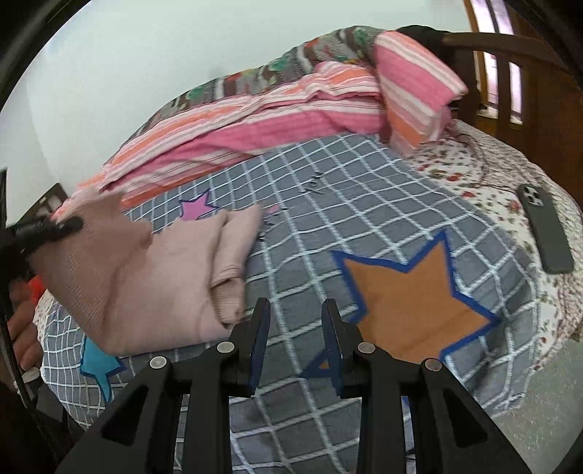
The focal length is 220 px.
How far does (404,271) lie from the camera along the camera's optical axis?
19.2 centimetres

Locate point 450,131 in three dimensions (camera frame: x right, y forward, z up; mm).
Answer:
(377, 397, 284)

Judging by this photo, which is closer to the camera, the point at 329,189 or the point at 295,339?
the point at 295,339

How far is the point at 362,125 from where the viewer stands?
45.8cm

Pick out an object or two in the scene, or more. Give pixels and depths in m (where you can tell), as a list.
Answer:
- orange star (408, 295): 0.178 m
- floral sheet (474, 164): 0.289 m
- dark phone (547, 230)
- grey checked bedcover (364, 190): 0.320 m
- blue star (97, 368)

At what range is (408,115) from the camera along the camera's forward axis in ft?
1.081

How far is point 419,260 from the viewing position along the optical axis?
193 mm

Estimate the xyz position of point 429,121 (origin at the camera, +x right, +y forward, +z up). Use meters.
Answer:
(0.237, 0.302, 0.225)

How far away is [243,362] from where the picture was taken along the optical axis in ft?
0.237

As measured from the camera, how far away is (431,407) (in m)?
0.046

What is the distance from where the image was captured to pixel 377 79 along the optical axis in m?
0.403

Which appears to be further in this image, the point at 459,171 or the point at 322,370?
the point at 459,171

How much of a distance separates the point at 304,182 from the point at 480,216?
29.4cm

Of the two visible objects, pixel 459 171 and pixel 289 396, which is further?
pixel 459 171

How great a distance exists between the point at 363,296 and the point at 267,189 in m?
0.291

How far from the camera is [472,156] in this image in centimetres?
30.5

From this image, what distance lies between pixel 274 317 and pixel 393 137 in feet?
1.408

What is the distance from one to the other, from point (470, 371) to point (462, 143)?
463mm
